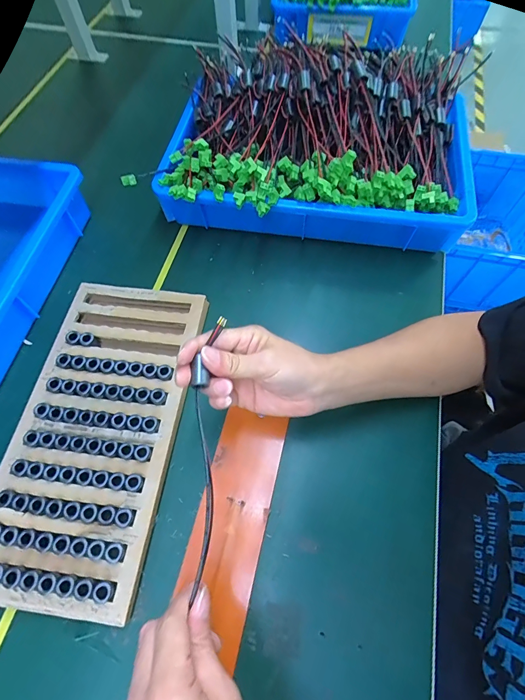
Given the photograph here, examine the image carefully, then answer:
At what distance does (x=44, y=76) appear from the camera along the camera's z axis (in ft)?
2.421

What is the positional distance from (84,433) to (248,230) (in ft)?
1.151

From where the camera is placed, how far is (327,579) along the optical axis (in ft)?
1.166

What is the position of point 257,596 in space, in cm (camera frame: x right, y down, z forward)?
(-0.5, 24.0, 34.8)

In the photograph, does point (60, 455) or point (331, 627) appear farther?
point (60, 455)

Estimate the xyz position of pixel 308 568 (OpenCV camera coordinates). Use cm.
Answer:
(4.6, 21.9, 36.0)

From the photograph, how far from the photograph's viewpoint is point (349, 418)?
0.405m

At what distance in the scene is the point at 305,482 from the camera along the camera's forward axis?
15.35 inches

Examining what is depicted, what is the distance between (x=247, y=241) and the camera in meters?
0.535

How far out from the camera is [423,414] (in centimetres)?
39.9

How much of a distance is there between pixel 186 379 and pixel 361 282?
12.17 inches

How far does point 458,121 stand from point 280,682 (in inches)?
27.78

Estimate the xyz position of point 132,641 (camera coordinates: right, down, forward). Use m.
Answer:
(-0.122, 0.273, 0.336)

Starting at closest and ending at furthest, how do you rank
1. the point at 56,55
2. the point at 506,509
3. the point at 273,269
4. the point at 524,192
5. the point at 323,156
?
the point at 506,509 → the point at 323,156 → the point at 273,269 → the point at 56,55 → the point at 524,192

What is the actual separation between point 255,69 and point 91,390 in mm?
527

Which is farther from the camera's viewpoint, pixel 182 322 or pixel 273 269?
pixel 273 269

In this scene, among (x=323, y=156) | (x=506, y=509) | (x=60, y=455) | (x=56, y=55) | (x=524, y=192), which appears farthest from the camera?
(x=524, y=192)

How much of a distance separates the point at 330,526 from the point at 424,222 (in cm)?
38.0

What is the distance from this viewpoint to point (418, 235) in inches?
18.74

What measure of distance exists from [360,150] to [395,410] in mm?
352

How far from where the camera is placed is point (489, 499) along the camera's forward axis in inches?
13.84

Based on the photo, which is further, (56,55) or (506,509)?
(56,55)

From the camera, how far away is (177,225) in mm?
551
